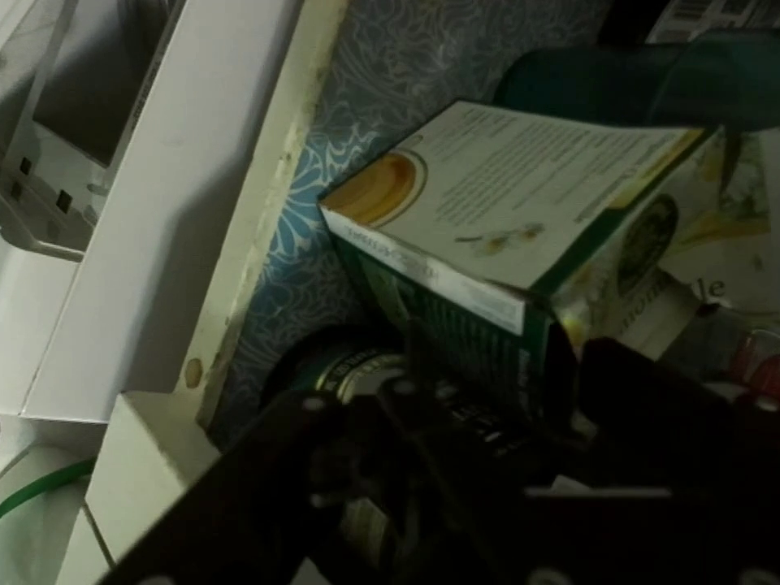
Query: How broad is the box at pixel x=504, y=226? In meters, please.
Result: 0.118 m
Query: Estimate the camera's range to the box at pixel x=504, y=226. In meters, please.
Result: 0.171 m
